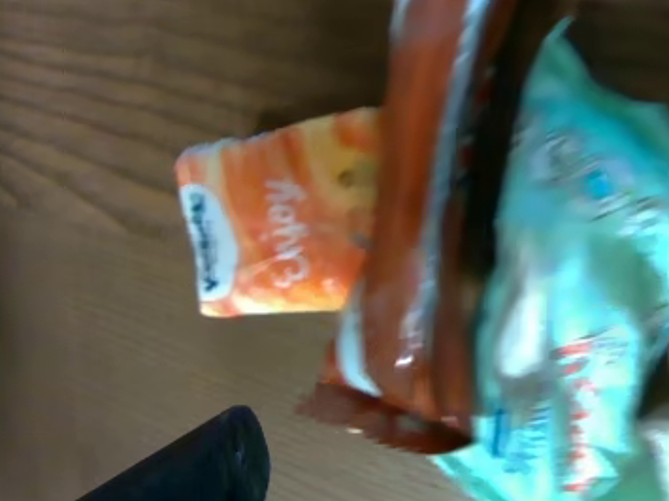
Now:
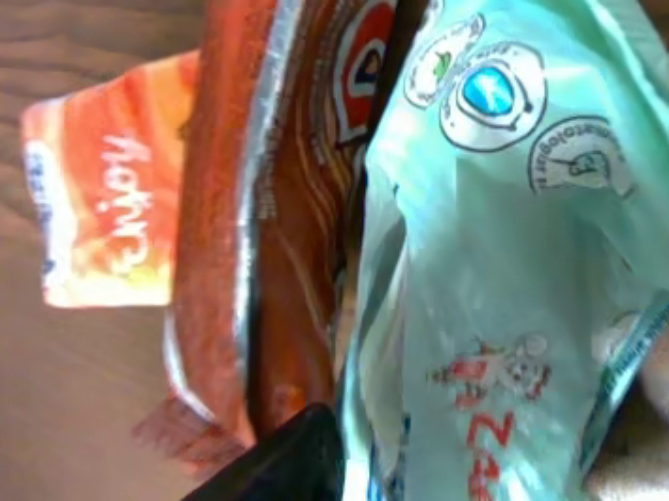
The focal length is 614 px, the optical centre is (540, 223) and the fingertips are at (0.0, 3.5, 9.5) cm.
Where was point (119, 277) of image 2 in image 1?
[281, 292]
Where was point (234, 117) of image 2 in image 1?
[417, 181]
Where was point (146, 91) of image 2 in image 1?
[303, 146]
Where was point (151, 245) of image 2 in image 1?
[312, 266]
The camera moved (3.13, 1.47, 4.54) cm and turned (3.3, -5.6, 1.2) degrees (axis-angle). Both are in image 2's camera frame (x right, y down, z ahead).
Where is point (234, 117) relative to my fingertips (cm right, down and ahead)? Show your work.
Match in image 1: (417, 181)
Lens distortion: small
Corrected for the turn = (417, 181) rotated by (-3.3, 5.6, -1.2) degrees = (478, 219)
Disparity in x = 478 - 234 = 244 px
Pixels from centre = 478 - 540 = -62 px
Depth = (focal length * move right - pixels from centre * move ahead) / disparity = (614 * 3.13 - (-62) * 4.54) / 244 = (1921.82 - (-281.48)) / 244 = 2203.3 / 244 = 9.0 cm
Right of the camera = (x - centre x) * depth / focal length = (234 - 540) * 9.0 / 614 = -4.5 cm
Down from the camera = (y - centre y) * depth / focal length = (117 - 223) * 9.0 / 614 = -1.6 cm
Offset = (right, down, depth) - fingertips = (-4.5, -1.6, 9.0) - (0.0, 3.5, 9.5) = (-4.5, -5.1, -0.5) cm
If I closed now, would that point be between the fingertips? no
